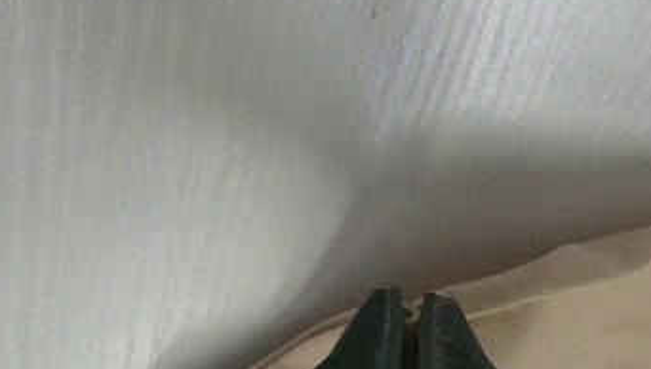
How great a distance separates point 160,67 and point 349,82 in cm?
3.3

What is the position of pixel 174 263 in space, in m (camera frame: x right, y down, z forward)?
(-0.030, 0.016, 0.170)

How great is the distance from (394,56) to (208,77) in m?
0.033

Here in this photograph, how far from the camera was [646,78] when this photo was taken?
0.158 metres

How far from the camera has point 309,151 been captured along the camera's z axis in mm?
158

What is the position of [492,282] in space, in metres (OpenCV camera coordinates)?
(0.038, 0.022, 0.182)

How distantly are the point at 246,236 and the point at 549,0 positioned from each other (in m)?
0.074

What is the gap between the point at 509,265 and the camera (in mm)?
182

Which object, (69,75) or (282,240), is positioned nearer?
(69,75)

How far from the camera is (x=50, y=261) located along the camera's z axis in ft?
0.544

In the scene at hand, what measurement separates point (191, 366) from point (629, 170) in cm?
10.6

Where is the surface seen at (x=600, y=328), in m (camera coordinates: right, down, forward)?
(0.067, 0.035, 0.192)

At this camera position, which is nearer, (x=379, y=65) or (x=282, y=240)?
(x=379, y=65)

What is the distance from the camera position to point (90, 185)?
15.7cm

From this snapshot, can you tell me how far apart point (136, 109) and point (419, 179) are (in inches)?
2.20

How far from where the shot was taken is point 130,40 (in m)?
0.142

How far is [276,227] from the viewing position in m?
0.168

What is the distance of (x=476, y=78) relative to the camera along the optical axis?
0.153 meters

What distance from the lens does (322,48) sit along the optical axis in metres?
0.146
